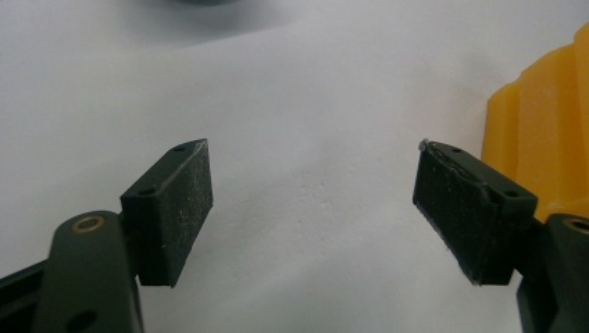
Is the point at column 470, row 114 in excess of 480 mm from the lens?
No
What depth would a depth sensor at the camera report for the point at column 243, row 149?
149 mm
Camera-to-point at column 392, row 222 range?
149 mm
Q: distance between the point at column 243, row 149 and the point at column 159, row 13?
101 mm
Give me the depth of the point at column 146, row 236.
72 mm
